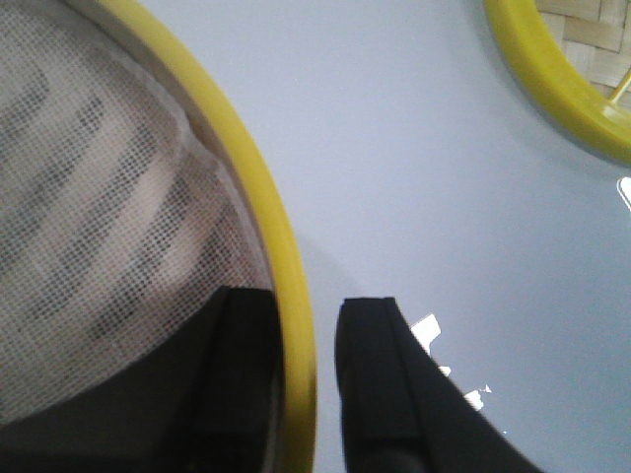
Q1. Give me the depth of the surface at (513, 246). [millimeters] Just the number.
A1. 245

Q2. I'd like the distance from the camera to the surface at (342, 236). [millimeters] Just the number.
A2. 229

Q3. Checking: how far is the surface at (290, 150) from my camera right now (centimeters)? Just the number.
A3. 23.2

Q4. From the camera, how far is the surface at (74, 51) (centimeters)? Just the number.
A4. 13.1

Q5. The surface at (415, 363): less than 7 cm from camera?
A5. nope

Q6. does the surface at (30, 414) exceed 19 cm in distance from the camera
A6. nope

